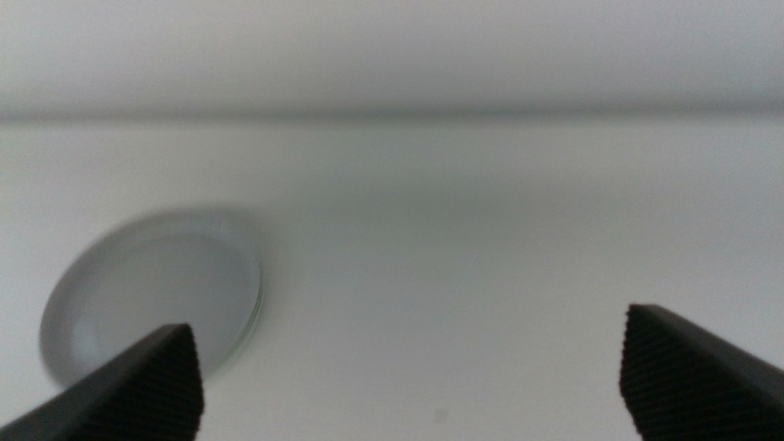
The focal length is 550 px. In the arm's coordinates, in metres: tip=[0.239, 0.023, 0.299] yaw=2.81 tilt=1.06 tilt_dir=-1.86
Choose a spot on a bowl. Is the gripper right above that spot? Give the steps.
Bowl: pixel (146, 300)
Where the gripper would land: below the image
Gap right in the image ≈ -0.250 m
Gap up in the image ≈ 0.217 m
Image right, in the arm's axes = (cos(yaw), sin(yaw)) = (cos(2.81), sin(2.81)) = (-0.946, 0.326)
Image up, in the arm's axes = (-sin(yaw), cos(yaw)) = (-0.326, -0.946)
Move = gap right × image right + gap up × image up = -0.250 × (-0.946, 0.326) + 0.217 × (-0.326, -0.946) = (0.166, -0.287) m
New position = tip + move = (0.239, 0.023) + (0.166, -0.287) = (0.405, -0.264) m
Length of the move = √(0.166² + (-0.287)²) = 0.332 m
Lined up (within 0.02 m)? 0.332 ≥ 0.02, so no
